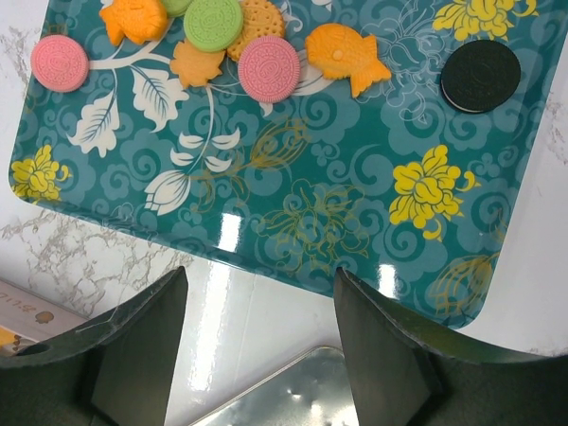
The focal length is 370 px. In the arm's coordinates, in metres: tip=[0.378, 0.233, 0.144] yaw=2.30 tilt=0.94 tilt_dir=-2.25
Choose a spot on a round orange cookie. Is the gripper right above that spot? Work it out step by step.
Round orange cookie: at (263, 21)
Where the gripper would land: (296, 265)
Error right in the image ≈ -0.020 m
Error up in the image ≈ 0.176 m
Image right, in the arm's axes = (cos(yaw), sin(yaw)) = (cos(2.30), sin(2.30)) = (-0.666, 0.746)
Image up, in the arm's axes = (-sin(yaw), cos(yaw)) = (-0.746, -0.666)
Move = error right · image right + error up · image up = -0.020 · (-0.666, 0.746) + 0.176 · (-0.746, -0.666) = (-0.118, -0.132) m
Target = tip + move = (0.378, 0.233) + (-0.118, -0.132) = (0.260, 0.101) m
Distance to move = √((-0.118)² + (-0.132)²) = 0.177 m
Lined up (within 0.02 m)? 0.177 ≥ 0.02, so no
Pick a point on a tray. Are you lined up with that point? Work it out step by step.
Tray: at (293, 189)
Where the gripper would land: (296, 265)
Error right in the image ≈ -0.001 m
Error up in the image ≈ 0.056 m
Image right, in the arm's axes = (cos(yaw), sin(yaw)) = (cos(2.30), sin(2.30)) = (-0.666, 0.746)
Image up, in the arm's axes = (-sin(yaw), cos(yaw)) = (-0.746, -0.666)
Move = error right · image right + error up · image up = -0.001 · (-0.666, 0.746) + 0.056 · (-0.746, -0.666) = (-0.041, -0.038) m
Target = tip + move = (0.378, 0.233) + (-0.041, -0.038) = (0.337, 0.195) m
Distance to move = √((-0.041)² + (-0.038)²) = 0.056 m
Lined up (within 0.02 m)? 0.056 ≥ 0.02, so no
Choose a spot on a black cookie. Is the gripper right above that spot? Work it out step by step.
Black cookie: at (480, 78)
Where the gripper would land: (296, 265)
Error right in the image ≈ 0.123 m
Error up in the image ≈ 0.122 m
Image right, in the arm's axes = (cos(yaw), sin(yaw)) = (cos(2.30), sin(2.30)) = (-0.666, 0.746)
Image up, in the arm's axes = (-sin(yaw), cos(yaw)) = (-0.746, -0.666)
Move = error right · image right + error up · image up = 0.123 · (-0.666, 0.746) + 0.122 · (-0.746, -0.666) = (-0.173, 0.011) m
Target = tip + move = (0.378, 0.233) + (-0.173, 0.011) = (0.205, 0.244) m
Distance to move = √((-0.173)² + 0.011²) = 0.173 m
Lined up (within 0.02 m)? 0.173 ≥ 0.02, so no
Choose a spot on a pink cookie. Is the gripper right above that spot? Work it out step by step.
Pink cookie: at (268, 65)
Where the gripper would land: (296, 265)
Error right in the image ≈ -0.016 m
Error up in the image ≈ 0.141 m
Image right, in the arm's axes = (cos(yaw), sin(yaw)) = (cos(2.30), sin(2.30)) = (-0.666, 0.746)
Image up, in the arm's axes = (-sin(yaw), cos(yaw)) = (-0.746, -0.666)
Move = error right · image right + error up · image up = -0.016 · (-0.666, 0.746) + 0.141 · (-0.746, -0.666) = (-0.095, -0.106) m
Target = tip + move = (0.378, 0.233) + (-0.095, -0.106) = (0.283, 0.127) m
Distance to move = √((-0.095)² + (-0.106)²) = 0.142 m
Lined up (within 0.02 m)? 0.142 ≥ 0.02, so no
